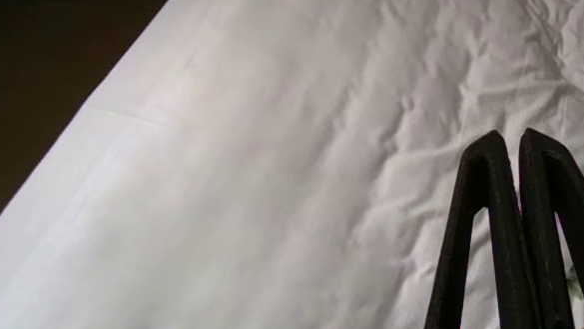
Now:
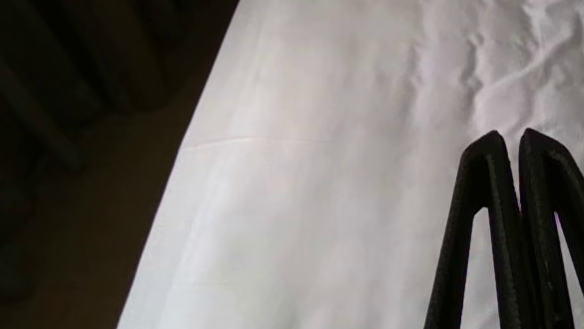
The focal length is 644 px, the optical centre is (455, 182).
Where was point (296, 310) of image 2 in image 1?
[150, 320]
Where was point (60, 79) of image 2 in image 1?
out of view
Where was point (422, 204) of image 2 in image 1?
[304, 251]
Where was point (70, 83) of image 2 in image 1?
out of view
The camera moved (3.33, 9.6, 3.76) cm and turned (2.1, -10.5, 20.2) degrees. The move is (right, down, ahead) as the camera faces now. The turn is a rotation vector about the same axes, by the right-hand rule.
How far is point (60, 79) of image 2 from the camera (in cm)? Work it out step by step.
Match in image 1: out of view, so can't triangulate
Estimated depth ~ 118.3 cm
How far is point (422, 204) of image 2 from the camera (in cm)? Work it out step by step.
Match in image 1: (304, 251)
Lens distortion: small
With the camera's turn undone = (304, 251) rotated by (-2.1, 10.5, -20.2) degrees = (458, 300)
Parallax in y = 300 - 204 = 96 px
Pixels from centre = 300 - 182 = 118 px
Depth = (focal length * move down - pixels from centre * move ahead) / parallax = (644 * 9.6 - 118 * 3.76) / 96 = (6182.4 - 443.68) / 96 = 5738.72 / 96 = 59.8 cm
